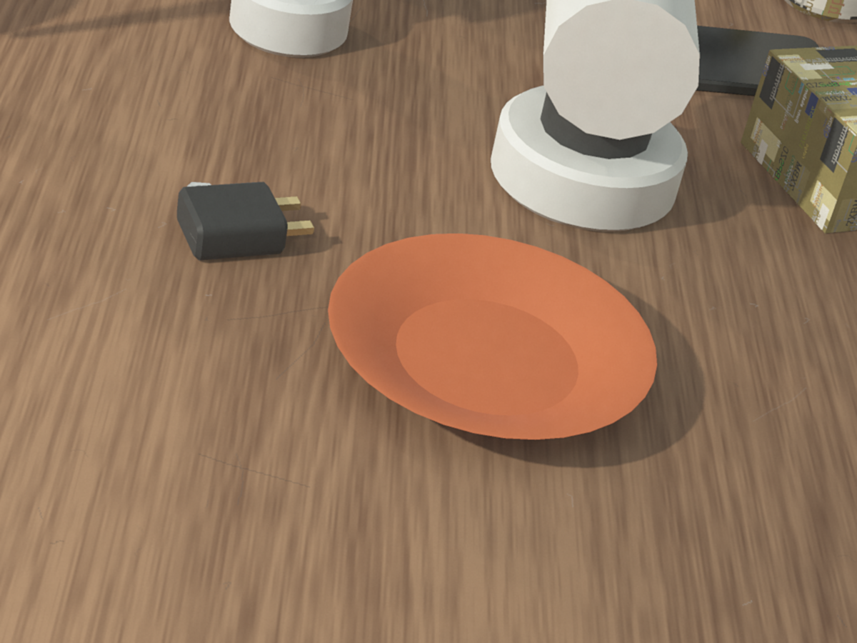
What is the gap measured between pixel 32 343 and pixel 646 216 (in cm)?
34.4

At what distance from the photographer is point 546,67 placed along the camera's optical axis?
0.910 metres

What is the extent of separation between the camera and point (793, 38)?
1175mm

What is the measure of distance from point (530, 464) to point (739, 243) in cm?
24.3

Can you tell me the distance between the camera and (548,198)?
950 mm

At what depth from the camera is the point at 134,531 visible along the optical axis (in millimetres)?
720

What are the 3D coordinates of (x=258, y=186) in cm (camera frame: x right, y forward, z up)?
(-8.6, 90.0, 6.9)

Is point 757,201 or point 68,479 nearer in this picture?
point 68,479

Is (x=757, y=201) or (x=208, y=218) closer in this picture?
(x=208, y=218)

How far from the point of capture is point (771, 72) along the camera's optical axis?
102.8 cm

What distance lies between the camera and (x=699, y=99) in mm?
1101

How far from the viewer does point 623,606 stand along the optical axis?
0.732 m

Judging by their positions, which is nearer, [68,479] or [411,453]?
[68,479]

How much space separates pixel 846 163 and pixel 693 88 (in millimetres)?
117

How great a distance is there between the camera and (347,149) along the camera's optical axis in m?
0.984

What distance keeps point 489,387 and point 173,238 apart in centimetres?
18.4

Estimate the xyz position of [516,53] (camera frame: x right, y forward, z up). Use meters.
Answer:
(0.055, 1.111, 0.169)
